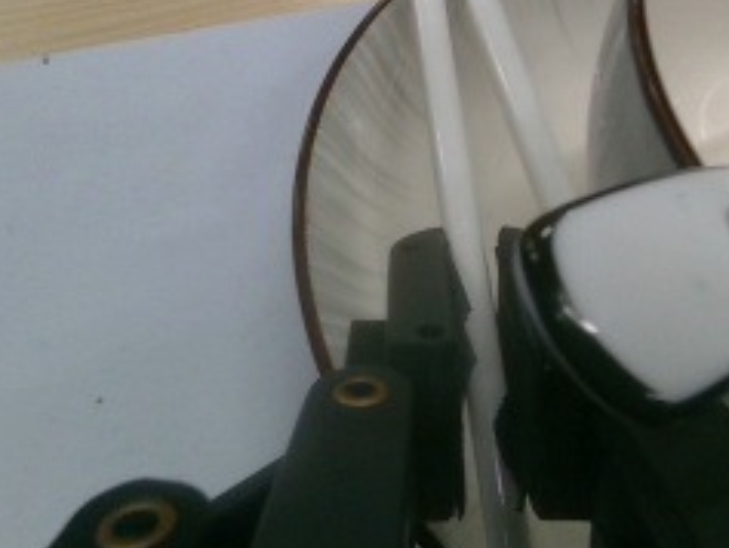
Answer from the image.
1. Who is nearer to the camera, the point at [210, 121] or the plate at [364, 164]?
the plate at [364, 164]
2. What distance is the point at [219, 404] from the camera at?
approximately 13.3 centimeters
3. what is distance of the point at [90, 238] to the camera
approximately 14.9 centimeters
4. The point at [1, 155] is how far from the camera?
approximately 15.9 centimeters
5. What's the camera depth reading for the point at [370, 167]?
approximately 13.6 centimeters
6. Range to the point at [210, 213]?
approximately 15.2 centimeters
